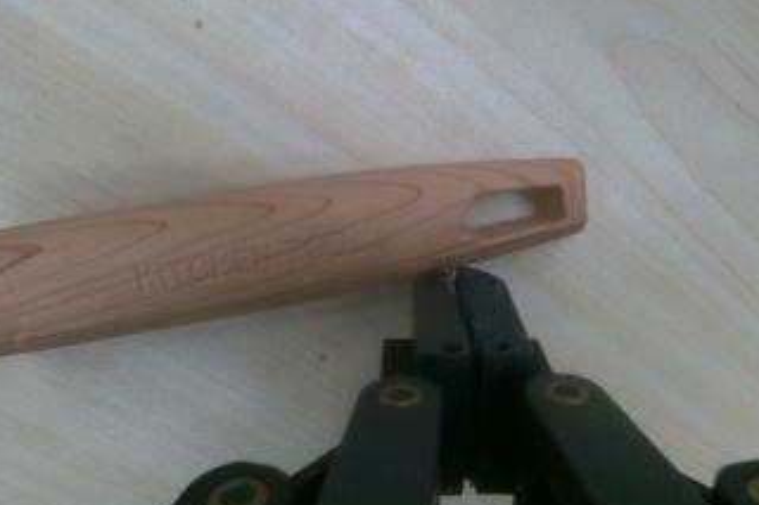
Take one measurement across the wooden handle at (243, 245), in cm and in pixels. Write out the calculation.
Physical span ≈ 2.3 cm
Endpoints: (234, 191), (254, 308)
Span in the image = sqrt((254 - 234)^2 + (308 - 191)^2) = 119 px
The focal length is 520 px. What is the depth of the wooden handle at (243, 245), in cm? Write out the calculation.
Depth = focal length * physical span / span in the image = 520 * 2.3 / 119 = 10.1 cm
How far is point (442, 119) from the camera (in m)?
0.117
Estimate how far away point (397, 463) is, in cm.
5.7
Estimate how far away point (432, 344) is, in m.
0.077
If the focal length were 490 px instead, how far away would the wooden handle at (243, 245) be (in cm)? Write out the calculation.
Depth = focal length * physical span / span in the image = 490 * 2.3 / 119 = 9.5 cm
